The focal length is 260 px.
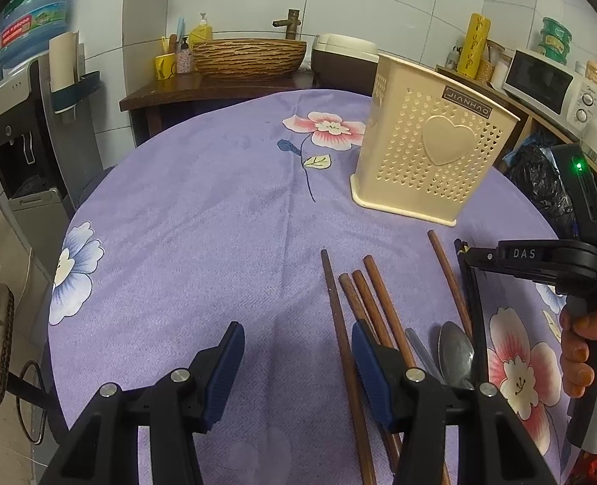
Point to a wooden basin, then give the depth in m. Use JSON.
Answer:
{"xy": [248, 57], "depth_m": 0.585}

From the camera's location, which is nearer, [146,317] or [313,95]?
[146,317]

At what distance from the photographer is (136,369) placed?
0.123 meters

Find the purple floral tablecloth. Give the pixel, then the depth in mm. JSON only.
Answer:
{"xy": [213, 229], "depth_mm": 211}

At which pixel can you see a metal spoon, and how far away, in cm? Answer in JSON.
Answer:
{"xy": [456, 356], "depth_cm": 14.5}

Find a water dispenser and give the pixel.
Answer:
(17, 117)

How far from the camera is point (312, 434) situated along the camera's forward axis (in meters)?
0.115

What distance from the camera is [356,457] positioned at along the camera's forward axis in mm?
106

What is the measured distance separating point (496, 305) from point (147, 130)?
1.045m

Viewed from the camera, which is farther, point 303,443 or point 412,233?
point 412,233

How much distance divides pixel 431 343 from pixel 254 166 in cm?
25.2

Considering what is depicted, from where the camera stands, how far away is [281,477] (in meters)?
0.095

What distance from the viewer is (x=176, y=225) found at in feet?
0.690

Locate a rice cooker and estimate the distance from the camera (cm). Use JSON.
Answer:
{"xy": [344, 57], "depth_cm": 56.2}

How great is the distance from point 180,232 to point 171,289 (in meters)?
0.058

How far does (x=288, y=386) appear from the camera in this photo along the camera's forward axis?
134 mm

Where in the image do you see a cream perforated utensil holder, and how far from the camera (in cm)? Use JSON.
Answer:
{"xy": [429, 145], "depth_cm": 20.1}

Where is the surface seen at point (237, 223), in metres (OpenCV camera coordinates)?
(-0.053, -0.017, 0.220)

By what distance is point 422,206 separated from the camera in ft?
0.833

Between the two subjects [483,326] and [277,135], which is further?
[277,135]

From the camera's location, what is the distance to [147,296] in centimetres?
16.0

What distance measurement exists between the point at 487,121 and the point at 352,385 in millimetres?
243

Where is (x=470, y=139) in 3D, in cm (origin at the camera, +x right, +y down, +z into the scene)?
(15.8, -9.8, 18.5)
